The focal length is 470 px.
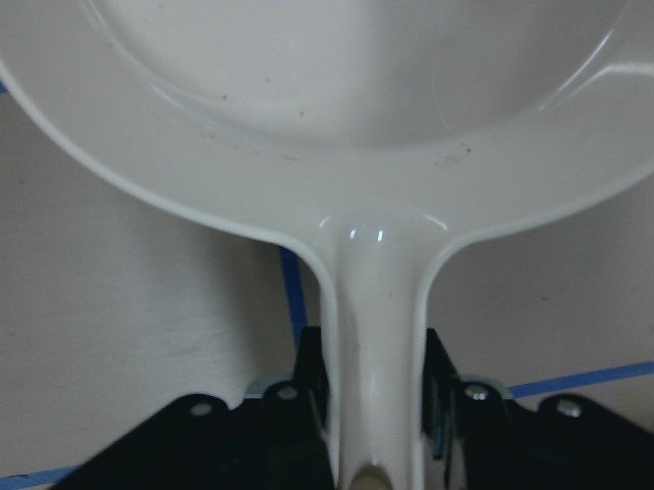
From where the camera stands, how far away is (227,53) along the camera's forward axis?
0.168m

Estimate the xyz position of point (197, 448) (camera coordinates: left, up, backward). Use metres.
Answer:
(0.026, -0.039, -0.092)

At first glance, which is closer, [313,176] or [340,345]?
[340,345]

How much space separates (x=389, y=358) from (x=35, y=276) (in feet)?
0.691

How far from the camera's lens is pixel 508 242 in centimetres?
26.9

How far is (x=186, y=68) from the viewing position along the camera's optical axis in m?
0.166

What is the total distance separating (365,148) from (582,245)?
171 mm

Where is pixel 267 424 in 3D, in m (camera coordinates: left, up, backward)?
(0.013, -0.037, -0.097)

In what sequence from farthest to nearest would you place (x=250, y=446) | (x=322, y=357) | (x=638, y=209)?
(x=638, y=209)
(x=322, y=357)
(x=250, y=446)

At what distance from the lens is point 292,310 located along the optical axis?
10.43 inches

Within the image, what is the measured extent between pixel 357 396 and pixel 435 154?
0.295ft

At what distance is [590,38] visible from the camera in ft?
0.540

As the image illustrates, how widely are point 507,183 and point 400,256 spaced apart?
44 millimetres

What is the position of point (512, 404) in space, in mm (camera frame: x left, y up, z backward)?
(-40, -35, -104)

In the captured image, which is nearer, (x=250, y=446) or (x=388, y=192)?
(x=250, y=446)

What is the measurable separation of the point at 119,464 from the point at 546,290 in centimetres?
25.4

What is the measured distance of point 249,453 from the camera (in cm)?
9.3

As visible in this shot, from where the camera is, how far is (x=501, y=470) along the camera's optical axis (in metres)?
0.084

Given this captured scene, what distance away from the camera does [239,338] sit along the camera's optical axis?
10.58 inches

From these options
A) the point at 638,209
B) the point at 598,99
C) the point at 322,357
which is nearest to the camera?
the point at 322,357

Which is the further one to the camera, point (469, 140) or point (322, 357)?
point (469, 140)

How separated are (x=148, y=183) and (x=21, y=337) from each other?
0.184 metres

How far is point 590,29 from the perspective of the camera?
16.4cm
